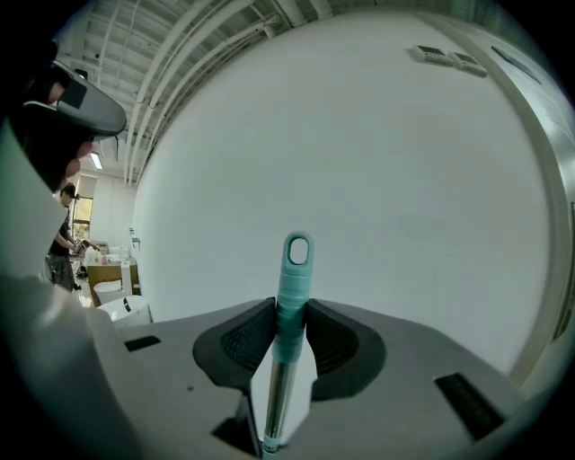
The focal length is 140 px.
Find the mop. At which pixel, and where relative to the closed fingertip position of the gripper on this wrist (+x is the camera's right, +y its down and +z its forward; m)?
(293, 287), offset (0.010, -0.010, -0.009)

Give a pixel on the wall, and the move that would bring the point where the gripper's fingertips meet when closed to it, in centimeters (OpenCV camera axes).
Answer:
(378, 161), offset (13.8, -15.6, 5.8)

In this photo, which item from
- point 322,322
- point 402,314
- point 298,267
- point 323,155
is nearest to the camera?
point 322,322

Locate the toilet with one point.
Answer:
(125, 308)

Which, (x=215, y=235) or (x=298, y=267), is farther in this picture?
(x=215, y=235)

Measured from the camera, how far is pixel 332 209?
0.627 ft

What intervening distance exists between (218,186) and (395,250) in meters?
0.395

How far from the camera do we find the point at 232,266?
0.887ft

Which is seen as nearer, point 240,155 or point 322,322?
point 322,322

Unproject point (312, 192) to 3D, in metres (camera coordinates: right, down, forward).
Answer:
(0.037, -0.061, 0.207)

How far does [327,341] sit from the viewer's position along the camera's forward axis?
7.2 cm

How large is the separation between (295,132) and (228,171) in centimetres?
18.9

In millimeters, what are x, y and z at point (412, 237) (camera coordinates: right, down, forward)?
(161, 8, 140)

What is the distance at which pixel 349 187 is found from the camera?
182 millimetres

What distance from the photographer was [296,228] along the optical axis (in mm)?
214

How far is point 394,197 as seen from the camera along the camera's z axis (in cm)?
15.4

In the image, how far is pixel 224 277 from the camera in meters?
0.278

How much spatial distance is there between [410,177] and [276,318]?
0.236 m

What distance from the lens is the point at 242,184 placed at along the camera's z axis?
28.2 cm

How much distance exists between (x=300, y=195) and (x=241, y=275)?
18.9 centimetres
